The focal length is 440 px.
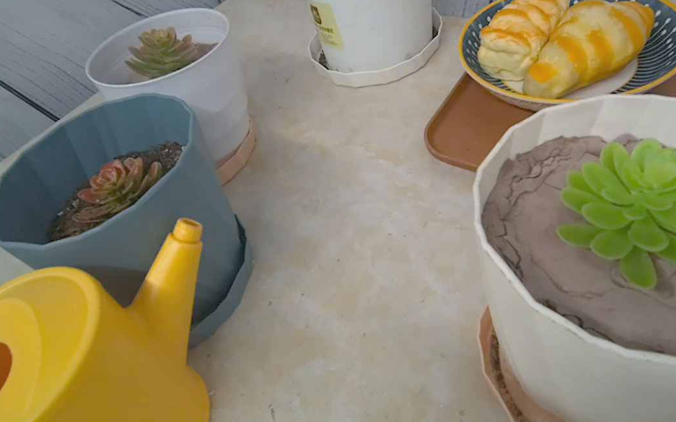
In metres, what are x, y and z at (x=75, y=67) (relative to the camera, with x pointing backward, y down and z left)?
(-0.667, -0.198, 0.383)

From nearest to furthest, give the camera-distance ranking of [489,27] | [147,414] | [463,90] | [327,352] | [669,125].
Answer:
[669,125]
[147,414]
[327,352]
[489,27]
[463,90]

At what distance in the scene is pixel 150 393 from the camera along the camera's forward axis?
23.9 centimetres

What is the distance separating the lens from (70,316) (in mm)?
216

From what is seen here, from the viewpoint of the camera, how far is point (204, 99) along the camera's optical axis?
37.8 cm

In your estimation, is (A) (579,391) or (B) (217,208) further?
(B) (217,208)

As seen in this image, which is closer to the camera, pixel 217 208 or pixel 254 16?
pixel 217 208

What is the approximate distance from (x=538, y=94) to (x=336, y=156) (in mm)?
191

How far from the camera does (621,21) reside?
1.137 feet

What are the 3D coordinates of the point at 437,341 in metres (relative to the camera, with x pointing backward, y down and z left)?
(-0.286, 0.080, -0.067)

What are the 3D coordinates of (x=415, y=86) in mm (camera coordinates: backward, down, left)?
(-470, -127, -87)

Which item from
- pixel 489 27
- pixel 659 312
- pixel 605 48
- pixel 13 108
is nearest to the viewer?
pixel 659 312

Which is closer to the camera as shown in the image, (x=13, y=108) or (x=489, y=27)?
(x=489, y=27)

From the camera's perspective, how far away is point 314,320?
320 mm

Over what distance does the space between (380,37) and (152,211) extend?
29.9 cm

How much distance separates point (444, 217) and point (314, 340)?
0.441 ft

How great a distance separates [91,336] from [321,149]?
276 millimetres

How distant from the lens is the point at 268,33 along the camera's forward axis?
64.3 centimetres

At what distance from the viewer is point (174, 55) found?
38.9 cm

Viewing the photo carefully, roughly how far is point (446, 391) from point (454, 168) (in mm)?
181

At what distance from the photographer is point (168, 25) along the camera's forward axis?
424 millimetres

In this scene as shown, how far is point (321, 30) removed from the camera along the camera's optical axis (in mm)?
479

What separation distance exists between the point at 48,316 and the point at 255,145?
0.922ft
